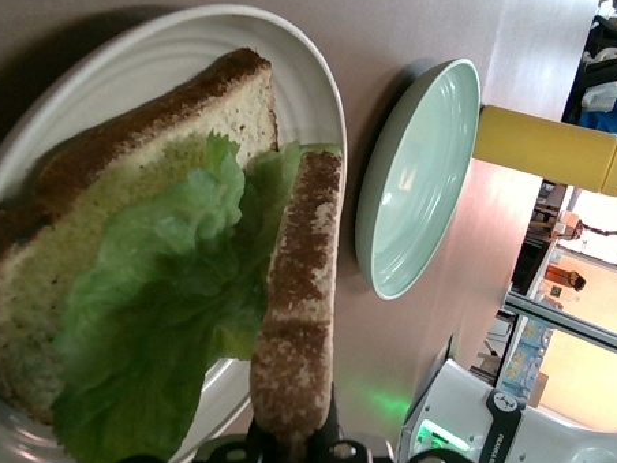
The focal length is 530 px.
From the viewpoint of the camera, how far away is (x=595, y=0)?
1084 millimetres

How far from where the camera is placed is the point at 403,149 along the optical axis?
413mm

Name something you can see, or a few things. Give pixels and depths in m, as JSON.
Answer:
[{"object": "lettuce", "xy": [153, 302], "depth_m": 0.167}]

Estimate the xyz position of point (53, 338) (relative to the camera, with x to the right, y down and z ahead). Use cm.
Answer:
(-7.5, 3.2, 16.1)

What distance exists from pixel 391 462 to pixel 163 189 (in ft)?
0.363

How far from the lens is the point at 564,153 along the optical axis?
1.760ft

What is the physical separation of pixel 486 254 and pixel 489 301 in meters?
0.306

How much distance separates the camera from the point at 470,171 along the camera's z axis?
63.6 cm

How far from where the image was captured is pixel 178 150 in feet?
0.597

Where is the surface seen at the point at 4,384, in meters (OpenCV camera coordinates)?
(-0.089, 0.045, 0.160)

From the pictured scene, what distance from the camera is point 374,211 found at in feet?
1.168

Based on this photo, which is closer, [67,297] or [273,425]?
[273,425]

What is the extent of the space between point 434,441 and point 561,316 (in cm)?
78.0

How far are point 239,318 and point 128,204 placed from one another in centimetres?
5.1

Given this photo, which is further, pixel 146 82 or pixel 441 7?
pixel 441 7

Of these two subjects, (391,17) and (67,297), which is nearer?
(67,297)

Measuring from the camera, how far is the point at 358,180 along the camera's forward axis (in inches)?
14.47

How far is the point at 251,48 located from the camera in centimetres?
20.9
